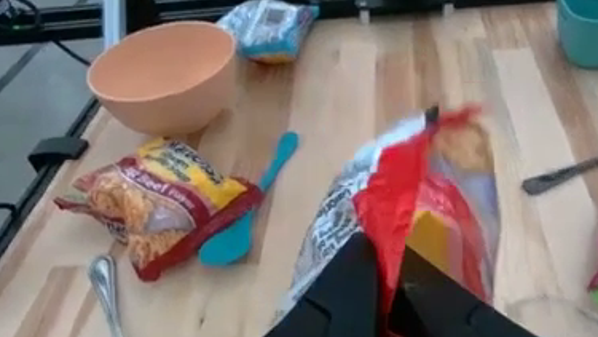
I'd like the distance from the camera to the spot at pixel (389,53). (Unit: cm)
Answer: I'd say 60.9 cm.
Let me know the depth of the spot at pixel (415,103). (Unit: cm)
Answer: That's 53.0 cm.
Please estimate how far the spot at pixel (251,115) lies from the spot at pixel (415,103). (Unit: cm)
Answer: Approximately 17.4 cm.
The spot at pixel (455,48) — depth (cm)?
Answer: It's about 59.4 cm away.
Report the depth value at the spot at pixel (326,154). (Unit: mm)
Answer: I'd estimate 492 mm.
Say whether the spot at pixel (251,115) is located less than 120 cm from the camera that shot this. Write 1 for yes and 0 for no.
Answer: 1
